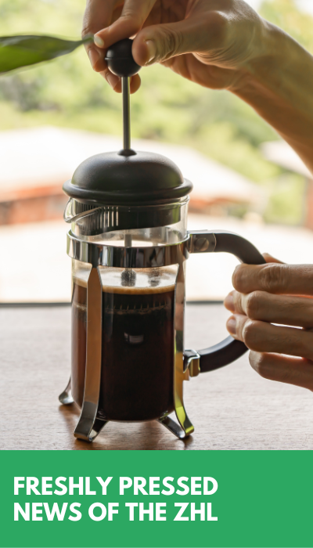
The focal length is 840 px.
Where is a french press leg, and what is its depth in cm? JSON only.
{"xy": [92, 363], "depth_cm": 54.1}
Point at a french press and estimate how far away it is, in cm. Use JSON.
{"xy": [134, 283], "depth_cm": 53.8}
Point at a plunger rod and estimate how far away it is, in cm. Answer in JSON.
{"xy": [126, 113], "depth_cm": 53.8}
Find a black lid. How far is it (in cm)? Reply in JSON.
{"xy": [127, 179], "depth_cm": 50.4}
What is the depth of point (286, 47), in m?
0.694
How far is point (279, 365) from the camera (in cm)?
57.1
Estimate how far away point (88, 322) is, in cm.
53.5
